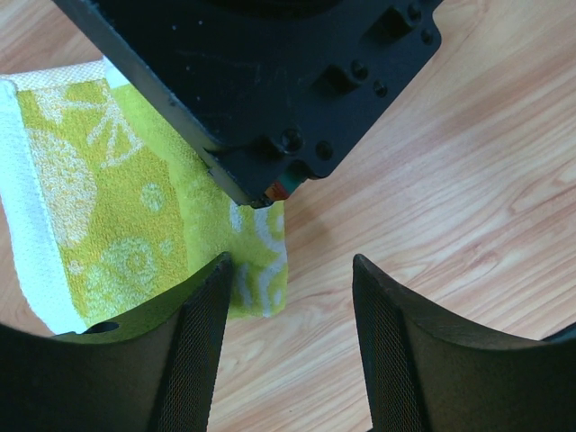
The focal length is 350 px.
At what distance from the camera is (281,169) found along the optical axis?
0.061 m

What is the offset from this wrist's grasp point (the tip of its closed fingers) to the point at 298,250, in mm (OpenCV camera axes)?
(3, -4, 31)

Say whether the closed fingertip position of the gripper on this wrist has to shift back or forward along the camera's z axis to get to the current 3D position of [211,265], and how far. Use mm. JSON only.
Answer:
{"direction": "back", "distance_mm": 18}

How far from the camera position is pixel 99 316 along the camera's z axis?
0.533 feet

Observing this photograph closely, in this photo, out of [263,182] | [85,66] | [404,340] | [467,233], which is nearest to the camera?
[263,182]

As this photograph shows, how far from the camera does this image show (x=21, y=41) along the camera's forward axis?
0.161 m

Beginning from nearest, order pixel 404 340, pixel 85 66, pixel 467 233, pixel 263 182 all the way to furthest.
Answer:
pixel 263 182, pixel 404 340, pixel 85 66, pixel 467 233

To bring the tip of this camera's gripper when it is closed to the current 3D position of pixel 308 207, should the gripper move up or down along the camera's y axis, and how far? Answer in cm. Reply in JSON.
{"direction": "up", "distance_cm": 2.6}

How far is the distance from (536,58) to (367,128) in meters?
0.139

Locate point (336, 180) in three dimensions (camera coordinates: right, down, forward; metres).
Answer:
(0.020, -0.019, 0.172)

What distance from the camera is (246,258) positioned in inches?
5.77

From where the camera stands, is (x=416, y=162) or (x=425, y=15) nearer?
(x=425, y=15)

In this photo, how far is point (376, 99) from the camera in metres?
0.071

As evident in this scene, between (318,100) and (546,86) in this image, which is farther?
(546,86)

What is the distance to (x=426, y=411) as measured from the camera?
6.9 cm

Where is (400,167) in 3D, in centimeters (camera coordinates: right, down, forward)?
(5.1, -2.5, 16.9)

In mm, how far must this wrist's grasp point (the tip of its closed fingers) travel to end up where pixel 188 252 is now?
49

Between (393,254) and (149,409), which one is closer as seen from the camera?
(149,409)

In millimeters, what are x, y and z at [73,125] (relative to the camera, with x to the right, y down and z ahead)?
(-97, -41, 152)

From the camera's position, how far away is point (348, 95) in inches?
2.63

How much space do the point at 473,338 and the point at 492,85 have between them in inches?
5.41

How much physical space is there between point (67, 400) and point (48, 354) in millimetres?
11

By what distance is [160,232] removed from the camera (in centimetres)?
16.4

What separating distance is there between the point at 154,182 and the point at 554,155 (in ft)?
0.621

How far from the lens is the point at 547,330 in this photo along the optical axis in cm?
18.6

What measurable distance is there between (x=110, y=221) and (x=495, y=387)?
160 mm

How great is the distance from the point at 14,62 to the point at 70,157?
0.187ft
